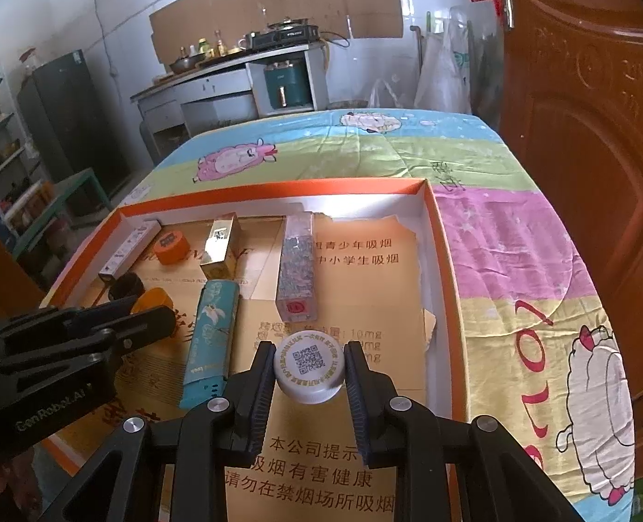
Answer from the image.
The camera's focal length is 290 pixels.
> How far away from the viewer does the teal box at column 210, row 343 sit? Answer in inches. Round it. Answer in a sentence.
The teal box at column 210, row 343 sits 5 inches from the camera.
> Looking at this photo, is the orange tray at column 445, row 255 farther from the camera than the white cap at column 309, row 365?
yes
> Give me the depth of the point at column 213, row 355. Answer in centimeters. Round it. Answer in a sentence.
The point at column 213, row 355 has a depth from the camera of 13 centimeters.
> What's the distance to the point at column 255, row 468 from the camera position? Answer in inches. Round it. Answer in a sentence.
The point at column 255, row 468 has a depth from the camera of 4 inches.
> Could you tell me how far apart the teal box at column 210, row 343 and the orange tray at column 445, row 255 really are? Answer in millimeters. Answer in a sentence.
A straight line from the teal box at column 210, row 343 to the orange tray at column 445, row 255 would be 131 millimeters long.
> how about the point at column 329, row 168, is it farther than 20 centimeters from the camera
yes
